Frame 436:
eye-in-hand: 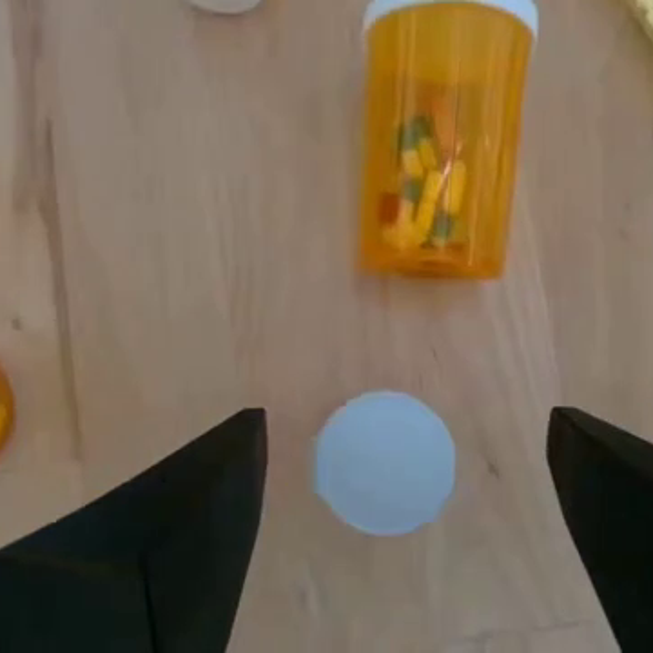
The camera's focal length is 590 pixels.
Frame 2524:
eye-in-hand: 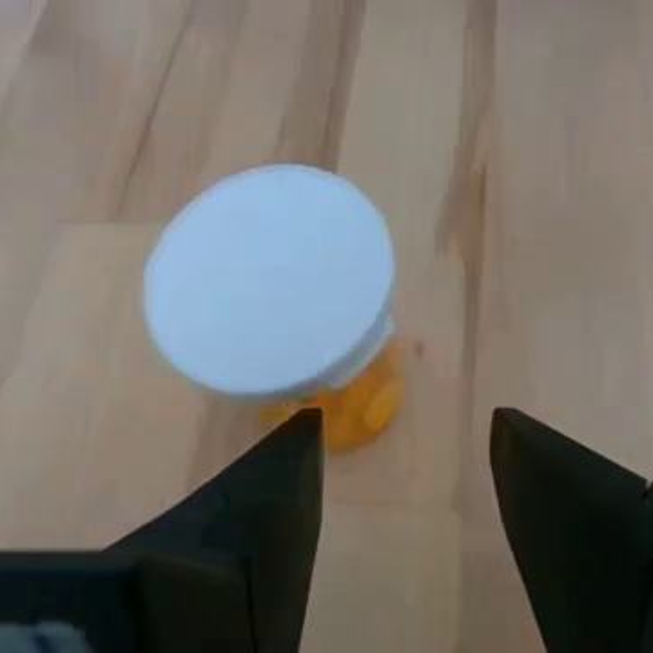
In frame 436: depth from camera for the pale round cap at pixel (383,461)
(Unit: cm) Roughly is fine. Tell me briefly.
I'd estimate 11 centimetres.
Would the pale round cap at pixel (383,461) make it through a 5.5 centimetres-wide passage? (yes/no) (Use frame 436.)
Yes.
